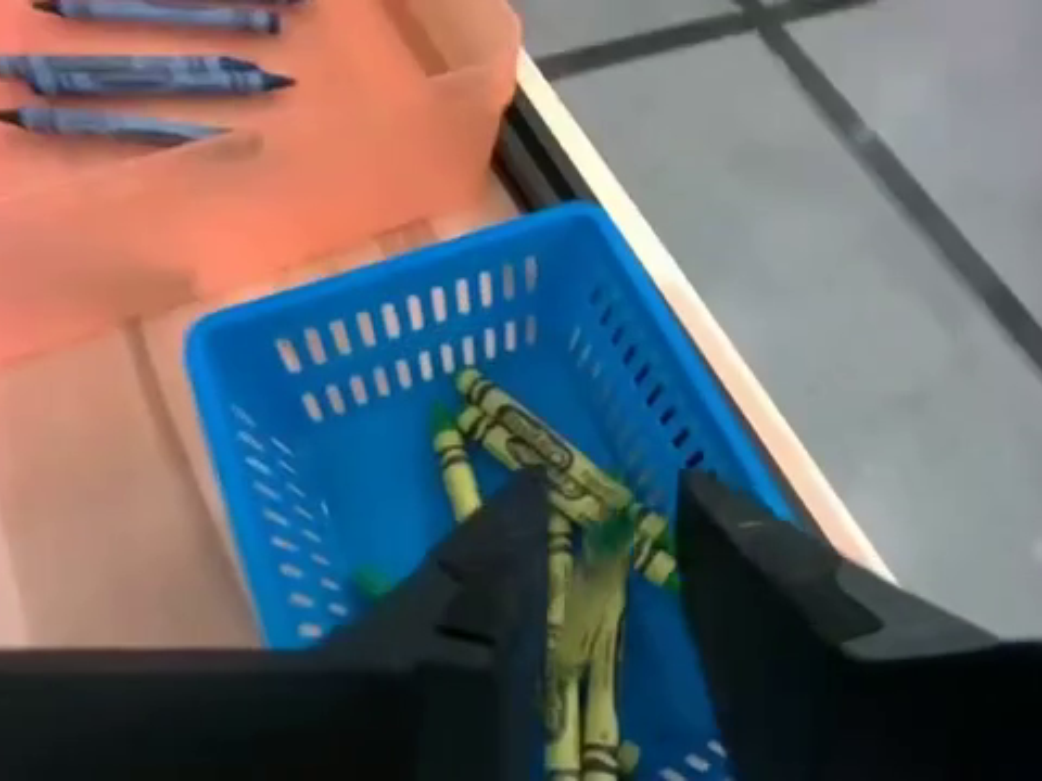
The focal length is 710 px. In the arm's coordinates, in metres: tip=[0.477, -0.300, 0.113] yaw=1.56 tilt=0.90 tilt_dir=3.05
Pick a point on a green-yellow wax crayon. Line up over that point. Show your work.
Green-yellow wax crayon: at (576, 608)
Where the gripper would land: (567, 630)
Offset right in the image ≈ 0.002 m
Offset up in the image ≈ 0.006 m
Image right, in the arm's axes = (cos(yaw), sin(yaw)) = (cos(1.56), sin(1.56)) = (0.011, 1.000)
Image up, in the arm's axes = (-sin(yaw), cos(yaw)) = (-1.000, 0.011)
Move = offset right × image right + offset up × image up = 0.002 × (0.011, 1.000) + 0.006 × (-1.000, 0.011) = (-0.006, 0.002) m
Goal = tip + move = (0.477, -0.300) + (-0.006, 0.002) = (0.471, -0.298) m
Distance to move = √((-0.006)² + 0.002²) = 0.006 m
Lined up before moving (within 0.02 m)? 0.006 < 0.02, so yes
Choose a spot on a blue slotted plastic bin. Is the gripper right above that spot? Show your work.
Blue slotted plastic bin: at (283, 413)
Where the gripper would land: (567, 630)
Offset right in the image ≈ -0.082 m
Offset up in the image ≈ 0.056 m
Image right, in the arm's axes = (cos(yaw), sin(yaw)) = (cos(1.56), sin(1.56)) = (0.011, 1.000)
Image up, in the arm's axes = (-sin(yaw), cos(yaw)) = (-1.000, 0.011)
Move = offset right × image right + offset up × image up = -0.082 × (0.011, 1.000) + 0.056 × (-1.000, 0.011) = (-0.057, -0.081) m
Goal = tip + move = (0.477, -0.300) + (-0.057, -0.081) = (0.420, -0.381) m
Distance to move = √((-0.057)² + (-0.081)²) = 0.099 m
Lined up (within 0.02 m)? 0.099 ≥ 0.02, so no
